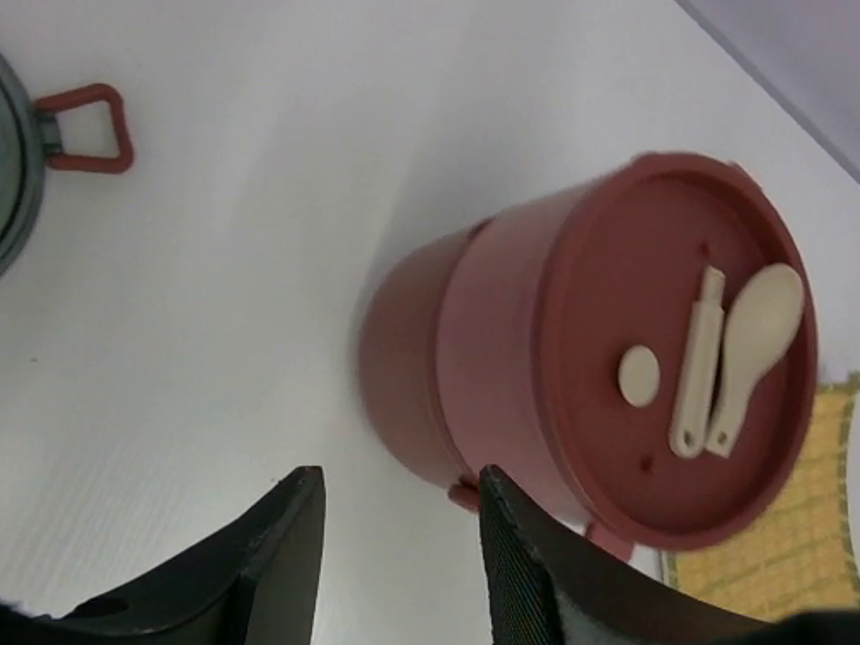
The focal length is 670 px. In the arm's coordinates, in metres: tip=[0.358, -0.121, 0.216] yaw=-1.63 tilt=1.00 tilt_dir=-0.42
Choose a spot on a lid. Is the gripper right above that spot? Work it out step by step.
Lid: pixel (632, 255)
Where the gripper would land: (204, 447)
Offset right in the image ≈ 0.114 m
Offset up in the image ≈ 0.072 m
Image right, in the arm's axes = (cos(yaw), sin(yaw)) = (cos(-1.63), sin(-1.63)) = (-0.059, -0.998)
Image up, in the arm's axes = (-sin(yaw), cos(yaw)) = (0.998, -0.059)
Move = offset right × image right + offset up × image up = 0.114 × (-0.059, -0.998) + 0.072 × (0.998, -0.059) = (0.065, -0.118) m
Goal = tip + move = (0.358, -0.121) + (0.065, -0.118) = (0.423, -0.239) m
Distance to move = √(0.065² + (-0.118)²) = 0.135 m
Lined up (within 0.02 m)? 0.135 ≥ 0.02, so no
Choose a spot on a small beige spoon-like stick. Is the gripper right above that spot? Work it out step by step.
Small beige spoon-like stick: pixel (765, 314)
Where the gripper would land: (204, 447)
Offset right in the image ≈ 0.174 m
Offset up in the image ≈ 0.053 m
Image right, in the arm's axes = (cos(yaw), sin(yaw)) = (cos(-1.63), sin(-1.63)) = (-0.059, -0.998)
Image up, in the arm's axes = (-sin(yaw), cos(yaw)) = (0.998, -0.059)
Move = offset right × image right + offset up × image up = 0.174 × (-0.059, -0.998) + 0.053 × (0.998, -0.059) = (0.043, -0.177) m
Goal = tip + move = (0.358, -0.121) + (0.043, -0.177) = (0.401, -0.298) m
Distance to move = √(0.043² + (-0.177)²) = 0.182 m
Lined up (within 0.02 m)? 0.182 ≥ 0.02, so no
